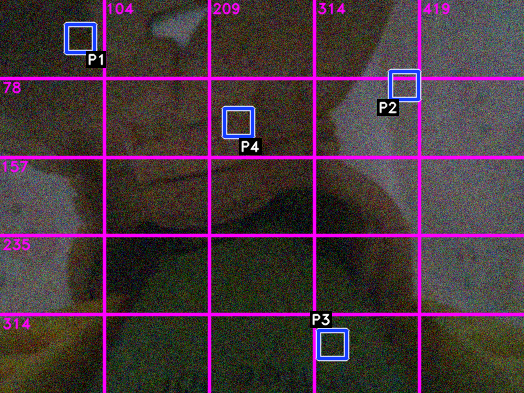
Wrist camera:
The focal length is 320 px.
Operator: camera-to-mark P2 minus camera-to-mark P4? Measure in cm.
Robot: 2.9
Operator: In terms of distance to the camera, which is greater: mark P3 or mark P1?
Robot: mark P1
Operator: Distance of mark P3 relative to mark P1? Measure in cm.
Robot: 10.8
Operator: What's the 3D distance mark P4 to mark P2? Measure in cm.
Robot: 6.6
